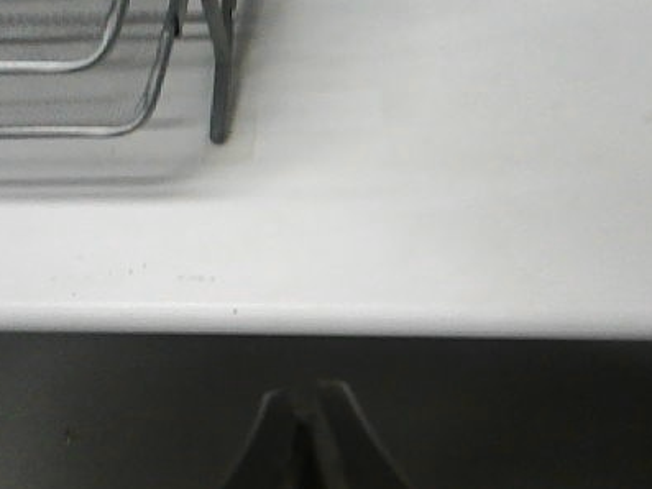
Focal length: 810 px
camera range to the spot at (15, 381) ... 1279 millimetres
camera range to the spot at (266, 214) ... 447 millimetres
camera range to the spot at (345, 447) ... 93 millimetres
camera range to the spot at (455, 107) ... 469 millimetres
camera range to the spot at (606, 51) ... 477 millimetres
